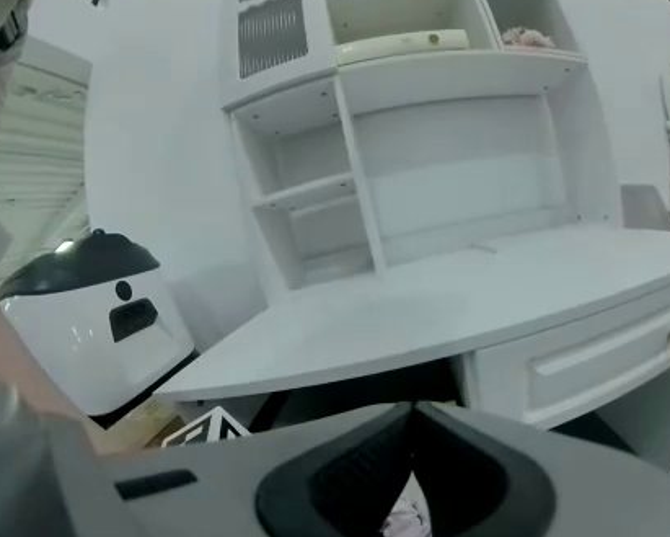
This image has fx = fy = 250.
Tell me how far into the scene the closed drawer located at 618,355 sits, measured from the camera. Report lengths in metres. -> approx. 0.149m
What distance is pixel 573,250 from the camera at in metres? -> approx. 0.326m
Check: pixel 326,345 nearer than 0.1m to camera? Write 1 for yes and 0 for no. -> 0
I want to know how far pixel 427,113 is from the camera. Report lengths in metres. -> approx. 0.686m
Work out how far pixel 326,185 is from the camera's viewpoint. Report lengths in metres. -> approx. 0.564m
Camera distance of pixel 304,102 in metres? -> approx. 0.594m
Give the depth of pixel 215,208 relative to the camera. Report lengths in metres. -> approx. 0.912m
please estimate depth for pixel 185,322
Report lengths in metres. -> approx. 1.043m
